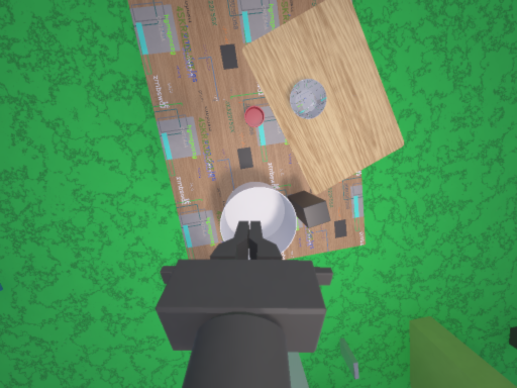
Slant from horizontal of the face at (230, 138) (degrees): 0
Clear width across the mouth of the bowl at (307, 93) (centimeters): 9.7
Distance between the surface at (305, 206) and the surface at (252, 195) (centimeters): 18.0
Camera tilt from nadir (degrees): 11
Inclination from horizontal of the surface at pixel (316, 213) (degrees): 0
